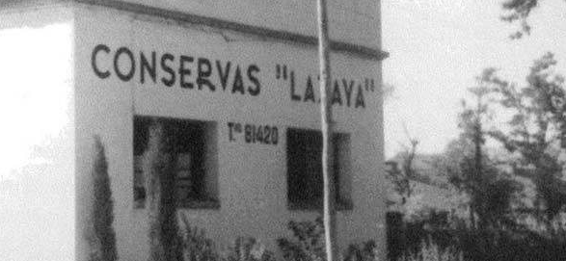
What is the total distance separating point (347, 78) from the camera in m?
22.2

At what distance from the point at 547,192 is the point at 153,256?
44562 millimetres

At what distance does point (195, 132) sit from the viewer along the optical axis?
1916 cm

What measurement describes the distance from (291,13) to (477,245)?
16.0 ft

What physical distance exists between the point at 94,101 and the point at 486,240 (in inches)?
296

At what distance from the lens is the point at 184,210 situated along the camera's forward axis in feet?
60.2

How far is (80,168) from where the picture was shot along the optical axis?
16.5 m

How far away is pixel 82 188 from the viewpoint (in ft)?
54.2

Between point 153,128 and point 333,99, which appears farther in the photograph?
point 333,99

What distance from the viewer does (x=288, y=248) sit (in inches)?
744

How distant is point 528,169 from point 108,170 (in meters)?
49.9

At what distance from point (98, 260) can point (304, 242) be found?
3.42m

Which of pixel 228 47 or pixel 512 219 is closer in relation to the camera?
pixel 228 47

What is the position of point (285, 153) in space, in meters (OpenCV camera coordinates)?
(0.05, 0.38, 20.60)

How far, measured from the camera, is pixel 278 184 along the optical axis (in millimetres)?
20351

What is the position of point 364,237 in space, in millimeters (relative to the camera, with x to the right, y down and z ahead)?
(1452, 1896, 22383)

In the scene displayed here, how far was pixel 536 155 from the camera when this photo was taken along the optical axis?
6224 cm

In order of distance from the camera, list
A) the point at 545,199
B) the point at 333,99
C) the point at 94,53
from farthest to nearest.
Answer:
the point at 545,199
the point at 333,99
the point at 94,53

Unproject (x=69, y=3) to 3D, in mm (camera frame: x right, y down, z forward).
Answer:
(-2815, -1682, 16643)

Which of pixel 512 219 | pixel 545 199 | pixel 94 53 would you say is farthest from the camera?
pixel 545 199

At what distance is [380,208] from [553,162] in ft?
132

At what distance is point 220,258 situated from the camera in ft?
53.2

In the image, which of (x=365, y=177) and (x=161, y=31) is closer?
(x=161, y=31)
